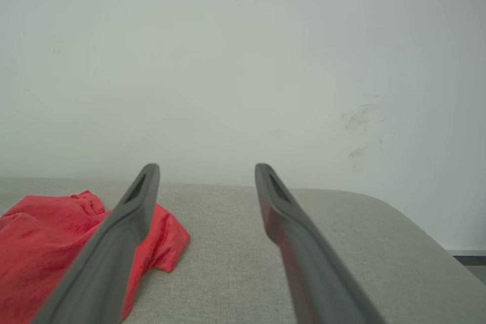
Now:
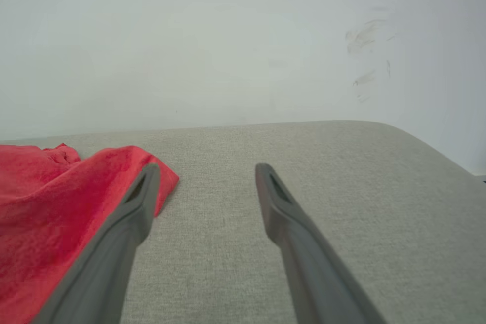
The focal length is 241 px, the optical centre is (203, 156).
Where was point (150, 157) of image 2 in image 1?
[168, 216]
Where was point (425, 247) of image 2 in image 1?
[400, 323]
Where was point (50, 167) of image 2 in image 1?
[83, 220]
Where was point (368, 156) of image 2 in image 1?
[357, 231]
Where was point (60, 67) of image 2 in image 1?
[90, 117]
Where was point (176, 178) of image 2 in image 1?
[188, 237]
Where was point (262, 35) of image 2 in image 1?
[269, 109]
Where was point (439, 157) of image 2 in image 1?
[421, 237]
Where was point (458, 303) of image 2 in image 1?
out of view
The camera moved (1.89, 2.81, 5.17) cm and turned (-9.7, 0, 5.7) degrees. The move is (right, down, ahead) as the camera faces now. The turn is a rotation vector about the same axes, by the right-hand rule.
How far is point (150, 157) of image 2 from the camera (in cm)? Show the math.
In image 1: (168, 216)
Lens distortion: small
With the camera's turn undone = (168, 216) rotated by (9.7, 0, -5.7) degrees = (173, 177)
Shift in x = 173 - 150 = 23 px
Pixels from centre = 173 - 203 = -30 px
Depth = (focal length * move right - pixels from centre * move ahead) / shift = (241 * 1.89 - (-30) * 5.17) / 23 = (455.49 - (-155.1)) / 23 = 610.59 / 23 = 26.5 cm
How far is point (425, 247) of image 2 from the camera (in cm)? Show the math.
In image 1: (400, 323)
Lens distortion: too large to triangulate
Estimated depth ~ 19.5 cm
